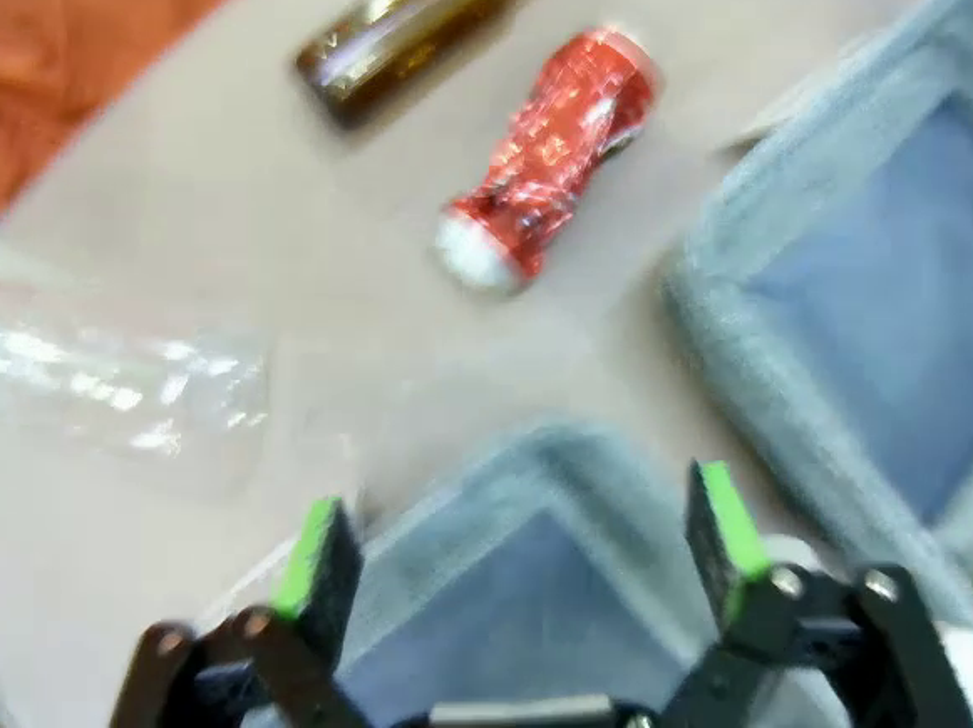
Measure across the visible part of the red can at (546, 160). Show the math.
Actual span ≈ 4.4 cm
Opposite edges: (507, 133), (584, 187)
Span in pixels = √((584 - 507)² + (187 - 133)²) = 94 px
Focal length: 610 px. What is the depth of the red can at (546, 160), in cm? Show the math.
Distance from the camera = focal length · actual span / span in pixels = 610 · 4.4 / 94 = 28.6 cm
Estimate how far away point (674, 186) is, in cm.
29.7
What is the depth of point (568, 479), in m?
0.267
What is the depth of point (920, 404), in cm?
26.2
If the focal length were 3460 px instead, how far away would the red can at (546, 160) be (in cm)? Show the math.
Distance from the camera = focal length · actual span / span in pixels = 3460 · 4.4 / 94 = 162.0 cm
